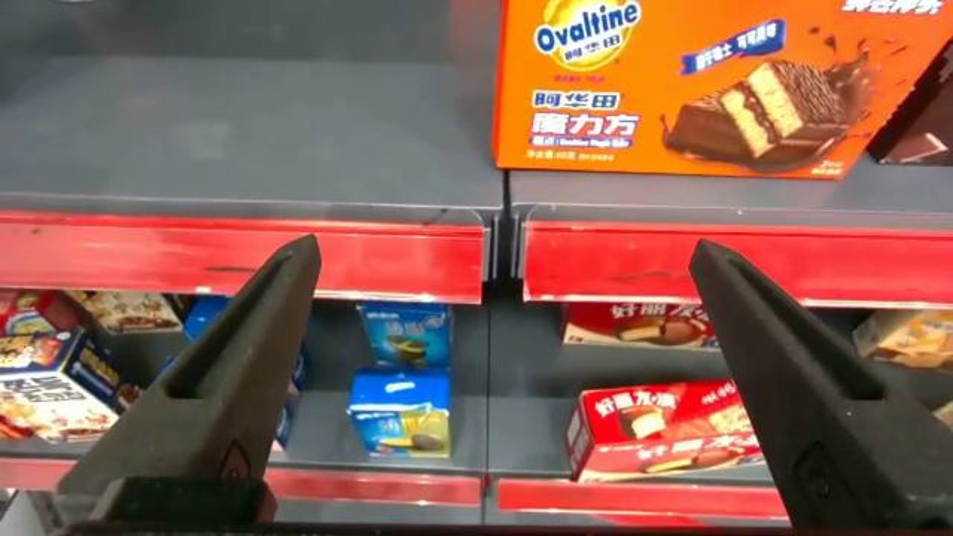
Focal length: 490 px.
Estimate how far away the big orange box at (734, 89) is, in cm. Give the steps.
Physical size ≈ 17.3 cm
Edge pixels: (498, 89), (910, 89)
Apparent size = 910 - 498 = 412 px
Depth = focal length × physical size / apparent size = 490 × 17.3 / 412 = 20.6 cm
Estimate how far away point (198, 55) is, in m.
0.33
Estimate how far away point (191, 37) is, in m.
0.35
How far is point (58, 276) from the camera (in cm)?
24.7
